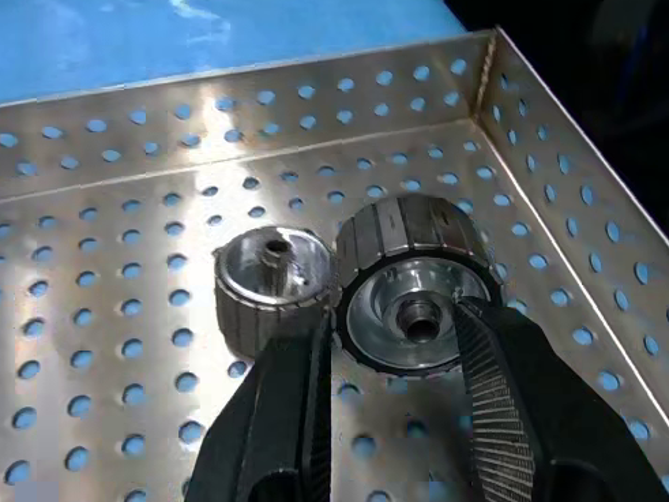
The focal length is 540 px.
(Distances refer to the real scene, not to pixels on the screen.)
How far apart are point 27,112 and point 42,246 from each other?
0.046 m

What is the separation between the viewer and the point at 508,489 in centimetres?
7.3

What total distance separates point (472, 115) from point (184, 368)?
154 millimetres

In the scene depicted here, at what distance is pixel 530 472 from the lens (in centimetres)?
6.4

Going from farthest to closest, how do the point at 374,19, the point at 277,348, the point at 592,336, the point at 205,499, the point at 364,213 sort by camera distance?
1. the point at 374,19
2. the point at 592,336
3. the point at 364,213
4. the point at 277,348
5. the point at 205,499

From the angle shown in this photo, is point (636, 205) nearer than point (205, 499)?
No

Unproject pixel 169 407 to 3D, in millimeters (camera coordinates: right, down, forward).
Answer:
(-46, 44, 152)

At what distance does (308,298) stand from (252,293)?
16 mm

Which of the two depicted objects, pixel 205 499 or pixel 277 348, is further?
pixel 277 348

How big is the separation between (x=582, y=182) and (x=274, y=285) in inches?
4.16

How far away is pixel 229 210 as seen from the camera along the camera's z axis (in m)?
0.194

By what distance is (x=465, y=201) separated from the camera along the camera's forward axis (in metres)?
0.202

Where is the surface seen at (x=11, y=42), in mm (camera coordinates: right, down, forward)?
(-154, -99, 254)

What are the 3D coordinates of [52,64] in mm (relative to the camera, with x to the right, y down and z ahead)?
(-129, -86, 245)

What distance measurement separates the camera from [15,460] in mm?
142

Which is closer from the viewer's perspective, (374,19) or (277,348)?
(277,348)

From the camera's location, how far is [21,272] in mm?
178

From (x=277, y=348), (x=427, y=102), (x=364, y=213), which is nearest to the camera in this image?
(x=277, y=348)

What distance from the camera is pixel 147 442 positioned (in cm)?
14.6

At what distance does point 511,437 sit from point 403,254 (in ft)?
0.151

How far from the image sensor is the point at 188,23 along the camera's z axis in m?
0.266

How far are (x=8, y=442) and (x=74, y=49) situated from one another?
0.185 m

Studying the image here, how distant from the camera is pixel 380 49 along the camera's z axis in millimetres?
196
